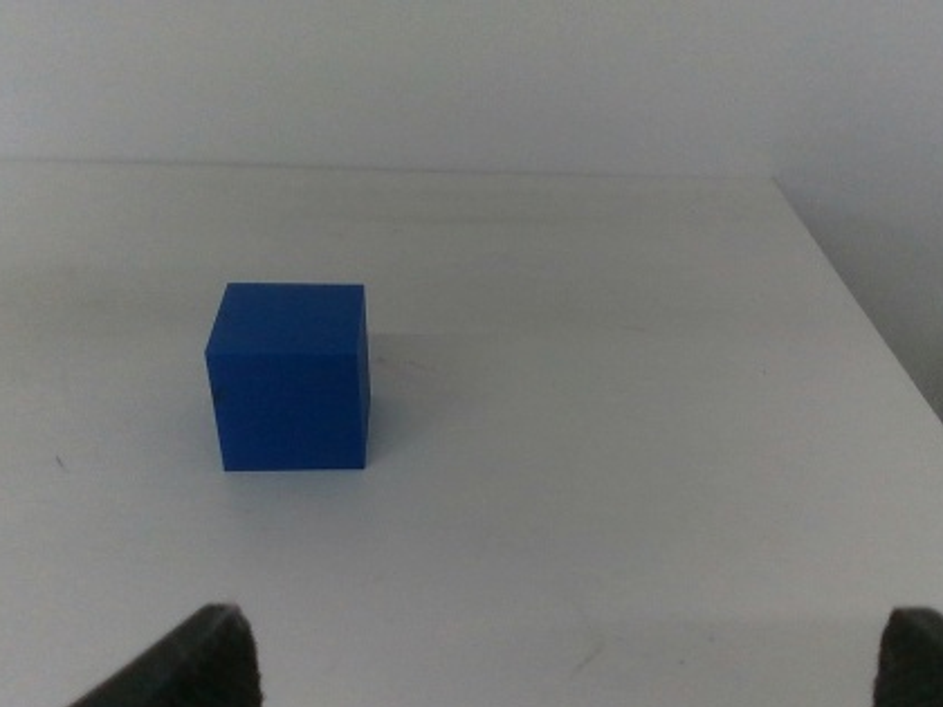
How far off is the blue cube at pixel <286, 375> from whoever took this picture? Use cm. Around 35.8 centimeters
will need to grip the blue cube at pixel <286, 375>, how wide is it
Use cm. Around 5.4 centimeters
